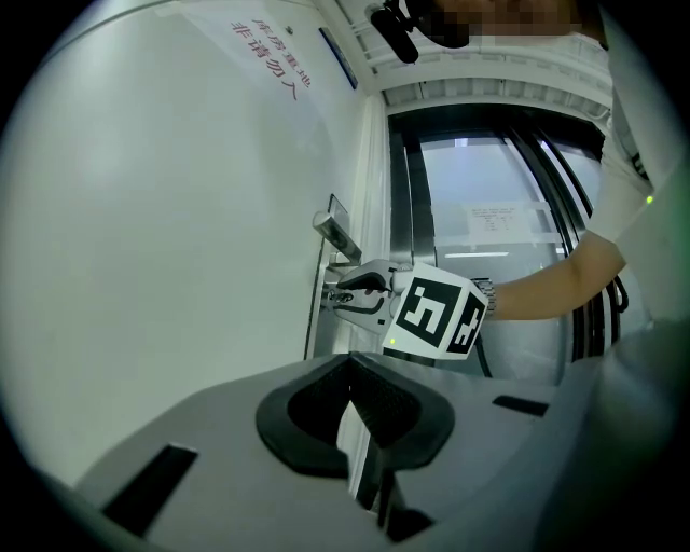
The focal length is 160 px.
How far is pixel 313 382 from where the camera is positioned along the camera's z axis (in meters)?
0.07

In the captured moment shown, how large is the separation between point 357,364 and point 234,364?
0.429ft

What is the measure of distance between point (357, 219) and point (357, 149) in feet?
0.85

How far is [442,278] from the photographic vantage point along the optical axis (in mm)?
124

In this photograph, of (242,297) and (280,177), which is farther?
(280,177)

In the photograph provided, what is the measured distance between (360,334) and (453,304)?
0.26m

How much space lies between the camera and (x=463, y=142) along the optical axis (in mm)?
758

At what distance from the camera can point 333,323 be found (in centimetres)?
29.4

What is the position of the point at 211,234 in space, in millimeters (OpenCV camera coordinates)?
(-121, -36, 122)

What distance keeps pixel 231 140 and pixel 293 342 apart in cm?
25.9

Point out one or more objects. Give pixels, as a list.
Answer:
- glass panel (497,215)

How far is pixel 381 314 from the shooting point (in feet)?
0.65

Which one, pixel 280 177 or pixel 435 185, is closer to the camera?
pixel 280 177

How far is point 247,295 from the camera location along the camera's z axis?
156mm

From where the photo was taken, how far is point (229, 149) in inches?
4.87

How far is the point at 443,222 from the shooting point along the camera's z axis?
69.8 cm

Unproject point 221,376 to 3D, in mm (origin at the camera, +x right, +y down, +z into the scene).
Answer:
(-119, 99, 119)

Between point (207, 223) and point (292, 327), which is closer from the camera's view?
point (207, 223)
